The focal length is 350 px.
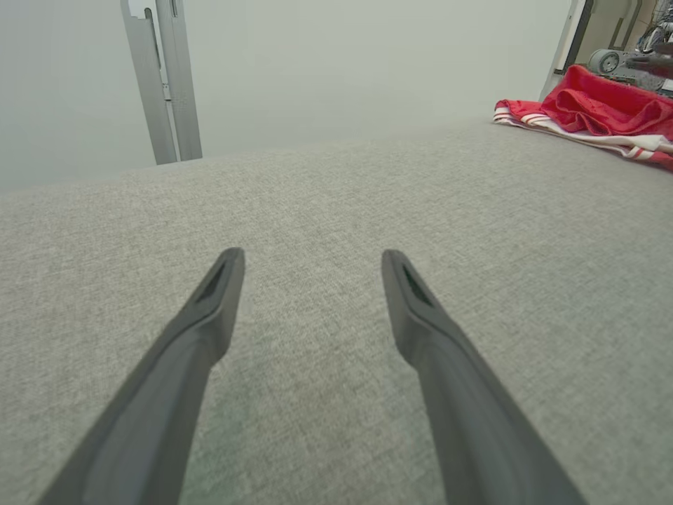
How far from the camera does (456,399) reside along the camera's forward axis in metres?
0.07

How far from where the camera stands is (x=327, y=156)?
0.940 ft

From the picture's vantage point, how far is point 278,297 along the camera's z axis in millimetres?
137

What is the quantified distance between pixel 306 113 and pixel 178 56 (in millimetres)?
245

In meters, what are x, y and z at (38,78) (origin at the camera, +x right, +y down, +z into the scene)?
(-0.398, -0.234, 0.396)

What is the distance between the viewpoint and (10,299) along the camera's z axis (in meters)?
0.12

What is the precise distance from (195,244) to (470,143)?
0.28 m

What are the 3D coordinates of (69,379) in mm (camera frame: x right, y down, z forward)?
(-85, 41, 99)

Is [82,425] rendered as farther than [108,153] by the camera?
No

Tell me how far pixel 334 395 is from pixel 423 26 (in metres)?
0.77

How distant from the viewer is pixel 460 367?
0.07 m

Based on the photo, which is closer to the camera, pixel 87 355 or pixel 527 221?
pixel 87 355

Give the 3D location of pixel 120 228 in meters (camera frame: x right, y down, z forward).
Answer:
(-0.115, -0.013, 0.170)

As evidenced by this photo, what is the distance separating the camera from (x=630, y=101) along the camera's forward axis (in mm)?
347

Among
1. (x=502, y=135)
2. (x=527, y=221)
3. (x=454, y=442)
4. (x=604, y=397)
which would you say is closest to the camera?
(x=454, y=442)

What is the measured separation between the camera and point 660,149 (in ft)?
1.03

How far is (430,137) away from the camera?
1.153ft

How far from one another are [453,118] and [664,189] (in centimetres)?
64.8

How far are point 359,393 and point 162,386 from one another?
0.211 ft

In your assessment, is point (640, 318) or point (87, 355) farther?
point (640, 318)

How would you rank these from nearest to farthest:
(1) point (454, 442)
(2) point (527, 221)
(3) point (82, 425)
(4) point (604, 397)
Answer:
1. (1) point (454, 442)
2. (3) point (82, 425)
3. (4) point (604, 397)
4. (2) point (527, 221)

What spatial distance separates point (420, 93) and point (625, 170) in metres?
0.54

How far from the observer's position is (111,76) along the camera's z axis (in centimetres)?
44.2
